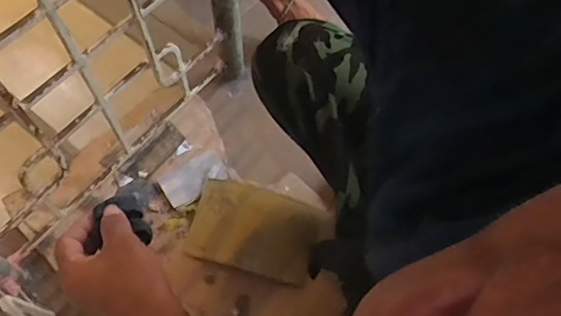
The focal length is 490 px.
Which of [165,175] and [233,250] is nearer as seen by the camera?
[233,250]

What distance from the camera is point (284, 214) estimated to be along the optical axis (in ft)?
2.824

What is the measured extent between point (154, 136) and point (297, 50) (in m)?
0.463

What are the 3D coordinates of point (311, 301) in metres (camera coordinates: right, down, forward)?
(0.052, 0.242, 0.829)

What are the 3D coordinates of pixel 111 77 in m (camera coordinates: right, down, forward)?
(-0.476, -0.228, 1.391)

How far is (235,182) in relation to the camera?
0.877m

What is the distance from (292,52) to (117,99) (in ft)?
2.511

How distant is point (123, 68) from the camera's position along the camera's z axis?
135.9 centimetres

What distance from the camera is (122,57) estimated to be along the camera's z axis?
133.6 cm

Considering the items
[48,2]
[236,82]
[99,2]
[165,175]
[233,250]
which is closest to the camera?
[48,2]

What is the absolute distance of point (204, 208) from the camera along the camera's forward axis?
0.878 meters

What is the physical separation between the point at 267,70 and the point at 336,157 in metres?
0.134

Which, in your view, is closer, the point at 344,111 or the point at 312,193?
the point at 344,111

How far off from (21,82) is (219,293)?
0.887 m

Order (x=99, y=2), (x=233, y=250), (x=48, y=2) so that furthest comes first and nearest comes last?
(x=99, y=2), (x=233, y=250), (x=48, y=2)

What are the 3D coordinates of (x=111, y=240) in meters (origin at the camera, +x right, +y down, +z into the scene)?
(-0.143, 0.070, 0.418)

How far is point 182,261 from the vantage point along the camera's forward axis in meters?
0.848

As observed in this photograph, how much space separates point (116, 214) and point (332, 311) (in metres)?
0.483

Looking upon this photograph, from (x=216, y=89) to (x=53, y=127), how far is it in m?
0.468

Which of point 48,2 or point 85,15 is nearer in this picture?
point 48,2

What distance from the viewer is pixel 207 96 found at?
1086mm

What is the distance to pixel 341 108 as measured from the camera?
22.60 inches

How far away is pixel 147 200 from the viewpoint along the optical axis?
89.6 centimetres
